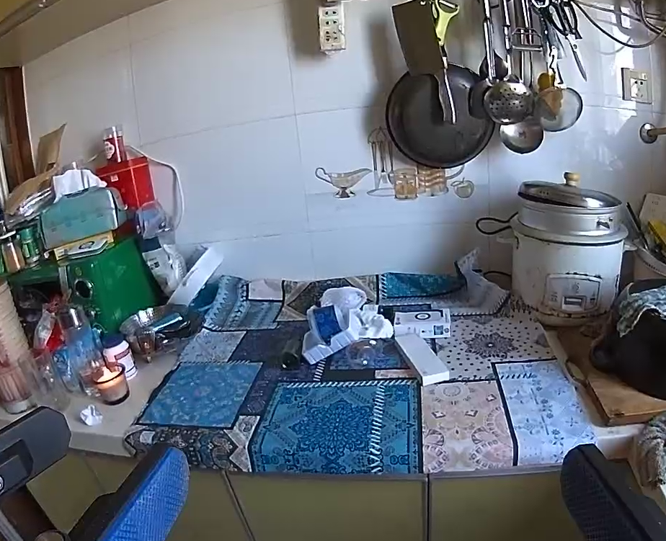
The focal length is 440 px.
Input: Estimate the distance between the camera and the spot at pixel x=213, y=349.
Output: 93.5 cm.
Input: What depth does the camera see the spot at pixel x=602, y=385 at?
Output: 59.8 cm.
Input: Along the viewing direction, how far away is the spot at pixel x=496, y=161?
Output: 96.2 cm.
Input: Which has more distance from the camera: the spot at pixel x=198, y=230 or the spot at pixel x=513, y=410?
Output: The spot at pixel x=198, y=230.
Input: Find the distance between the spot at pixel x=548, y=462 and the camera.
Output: 53.1 cm.
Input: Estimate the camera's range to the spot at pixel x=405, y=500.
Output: 63.2 cm.
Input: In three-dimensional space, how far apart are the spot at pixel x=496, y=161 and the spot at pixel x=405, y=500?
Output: 75.3 cm.
